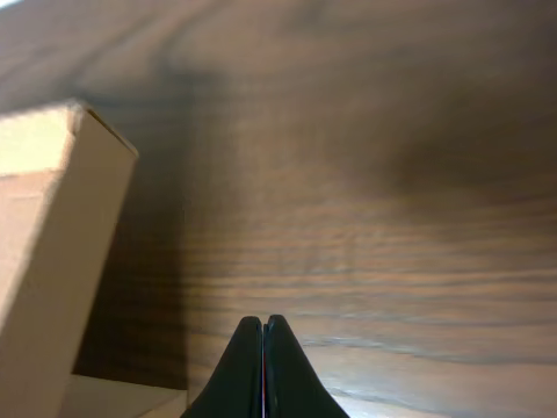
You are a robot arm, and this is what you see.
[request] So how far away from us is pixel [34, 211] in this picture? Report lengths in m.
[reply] about 0.192 m
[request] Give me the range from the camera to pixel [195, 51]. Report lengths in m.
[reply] about 0.254 m
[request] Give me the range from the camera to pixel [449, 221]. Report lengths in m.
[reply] about 0.186 m
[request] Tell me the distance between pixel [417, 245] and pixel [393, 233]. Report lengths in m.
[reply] about 0.012 m
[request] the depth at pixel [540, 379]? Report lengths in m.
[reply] about 0.166 m
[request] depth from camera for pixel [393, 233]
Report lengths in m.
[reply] about 0.194 m
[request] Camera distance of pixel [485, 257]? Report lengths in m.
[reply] about 0.179 m
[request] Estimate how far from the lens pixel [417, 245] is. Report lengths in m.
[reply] about 0.190 m
